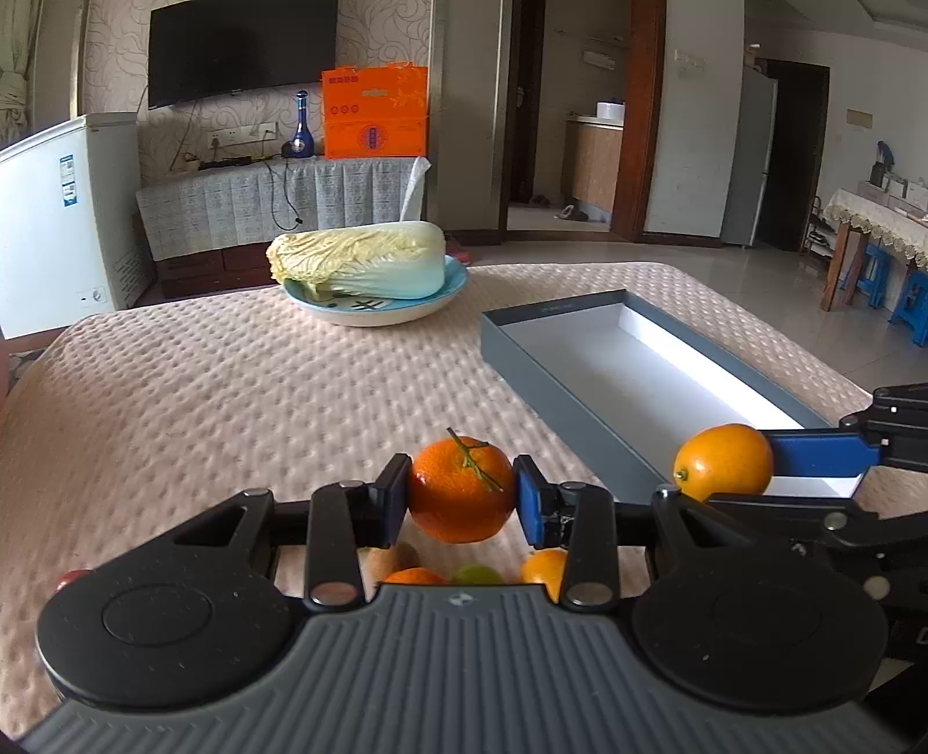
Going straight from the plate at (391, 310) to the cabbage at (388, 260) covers six centimetres.
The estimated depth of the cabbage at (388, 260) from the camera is forty-three centimetres.
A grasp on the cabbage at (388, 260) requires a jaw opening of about seven centimetres.
